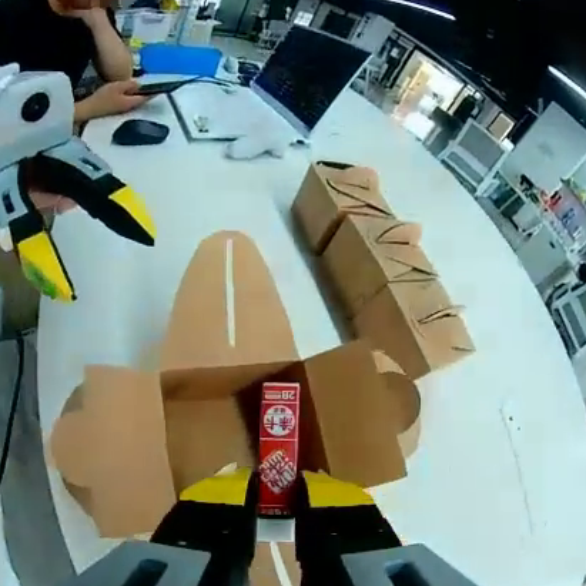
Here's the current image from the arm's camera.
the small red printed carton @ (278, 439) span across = 1.5 cm
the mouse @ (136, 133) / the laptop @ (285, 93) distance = 38.3 cm
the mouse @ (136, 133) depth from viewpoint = 38.2 cm
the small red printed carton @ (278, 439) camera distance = 11.3 cm
